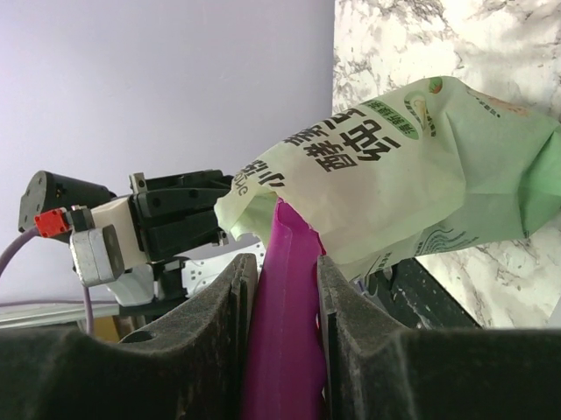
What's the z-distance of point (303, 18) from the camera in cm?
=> about 74.7 centimetres
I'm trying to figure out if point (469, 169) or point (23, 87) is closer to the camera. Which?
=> point (469, 169)
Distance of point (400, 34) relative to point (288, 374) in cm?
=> about 49.3 centimetres
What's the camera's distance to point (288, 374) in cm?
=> about 9.0 centimetres
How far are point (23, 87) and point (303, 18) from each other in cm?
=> about 53.9 centimetres
